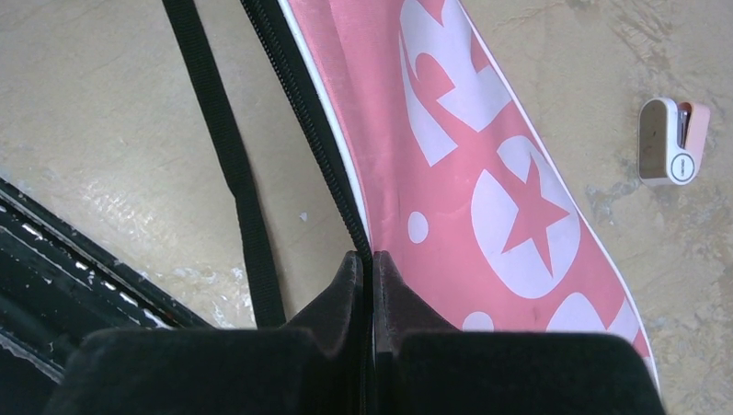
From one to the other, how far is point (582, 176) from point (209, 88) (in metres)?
0.279

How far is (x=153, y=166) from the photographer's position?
0.263 metres

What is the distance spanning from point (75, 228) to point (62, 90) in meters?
0.088

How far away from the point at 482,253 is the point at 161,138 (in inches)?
8.81

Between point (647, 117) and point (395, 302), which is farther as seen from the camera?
point (647, 117)

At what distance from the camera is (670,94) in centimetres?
31.3

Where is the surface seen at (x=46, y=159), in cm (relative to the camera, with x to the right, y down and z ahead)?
(-20.3, -3.0, 25.4)

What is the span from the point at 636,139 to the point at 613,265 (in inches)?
3.98

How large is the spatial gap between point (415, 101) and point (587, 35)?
0.164 m

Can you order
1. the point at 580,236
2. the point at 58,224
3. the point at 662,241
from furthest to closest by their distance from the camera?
the point at 662,241 → the point at 580,236 → the point at 58,224

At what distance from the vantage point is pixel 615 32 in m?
0.305

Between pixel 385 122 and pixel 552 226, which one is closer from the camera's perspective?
pixel 385 122

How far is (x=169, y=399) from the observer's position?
31mm

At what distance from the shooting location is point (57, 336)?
25.2 cm

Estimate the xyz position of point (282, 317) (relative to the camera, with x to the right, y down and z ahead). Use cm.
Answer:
(-5.8, 7.6, 27.5)

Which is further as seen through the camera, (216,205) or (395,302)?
(216,205)

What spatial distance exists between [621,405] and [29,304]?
1.061 feet

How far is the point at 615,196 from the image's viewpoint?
309mm

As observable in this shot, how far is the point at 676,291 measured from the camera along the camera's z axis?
12.53 inches

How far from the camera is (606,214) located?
1.011ft

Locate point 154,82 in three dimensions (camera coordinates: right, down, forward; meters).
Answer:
(-0.138, -0.081, 0.262)

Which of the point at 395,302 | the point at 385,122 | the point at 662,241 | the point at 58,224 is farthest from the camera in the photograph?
the point at 662,241

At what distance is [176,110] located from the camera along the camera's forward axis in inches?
10.40
